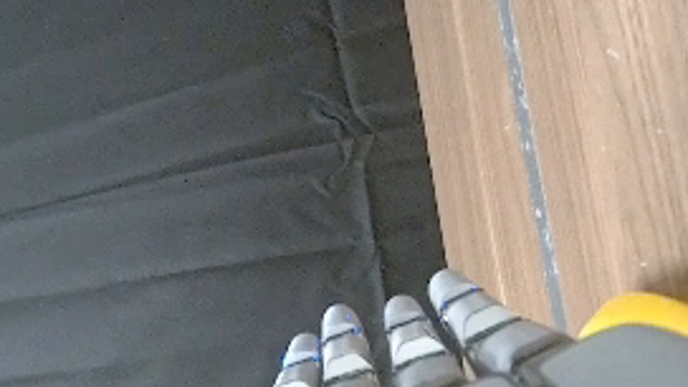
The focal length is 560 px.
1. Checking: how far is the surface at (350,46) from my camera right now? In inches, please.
26.5 inches
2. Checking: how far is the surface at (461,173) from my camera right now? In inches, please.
20.5 inches
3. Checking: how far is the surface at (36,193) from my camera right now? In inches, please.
24.8 inches
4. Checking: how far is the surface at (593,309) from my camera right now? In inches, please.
12.2 inches
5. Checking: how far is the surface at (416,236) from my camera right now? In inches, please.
24.5 inches
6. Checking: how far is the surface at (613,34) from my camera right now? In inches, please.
10.6 inches
